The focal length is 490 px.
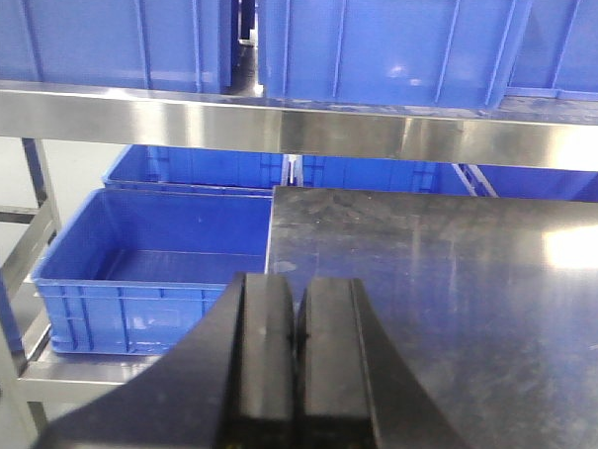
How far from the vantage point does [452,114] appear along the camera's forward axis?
0.59 meters

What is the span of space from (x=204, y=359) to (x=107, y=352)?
88.1 centimetres

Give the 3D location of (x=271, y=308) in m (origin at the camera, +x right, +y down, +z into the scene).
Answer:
(-0.006, 0.018, 0.105)

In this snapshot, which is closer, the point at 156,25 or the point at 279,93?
the point at 156,25

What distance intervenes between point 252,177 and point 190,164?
17.1 cm

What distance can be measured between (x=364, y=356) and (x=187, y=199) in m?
1.02

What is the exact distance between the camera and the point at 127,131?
1.896 feet

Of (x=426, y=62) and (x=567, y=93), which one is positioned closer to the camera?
(x=426, y=62)

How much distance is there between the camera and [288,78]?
1.986ft

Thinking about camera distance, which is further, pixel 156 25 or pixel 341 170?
pixel 341 170

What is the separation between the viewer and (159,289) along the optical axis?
31.48 inches

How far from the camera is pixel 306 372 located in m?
0.09

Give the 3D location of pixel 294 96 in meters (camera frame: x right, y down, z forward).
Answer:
(-0.006, -0.164, 0.617)

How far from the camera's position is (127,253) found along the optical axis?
3.705 feet

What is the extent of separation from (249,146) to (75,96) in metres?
0.21

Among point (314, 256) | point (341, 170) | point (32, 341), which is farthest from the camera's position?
point (341, 170)

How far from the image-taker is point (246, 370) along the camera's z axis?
88 millimetres

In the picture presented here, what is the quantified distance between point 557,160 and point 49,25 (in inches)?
24.60

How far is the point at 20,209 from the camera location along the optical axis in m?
1.48

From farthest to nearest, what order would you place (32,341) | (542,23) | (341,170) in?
(341,170), (32,341), (542,23)

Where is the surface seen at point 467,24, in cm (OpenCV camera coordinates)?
(19.8, -23.6, 57.3)

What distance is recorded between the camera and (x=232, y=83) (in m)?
0.65

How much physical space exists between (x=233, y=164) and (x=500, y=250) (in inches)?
34.06
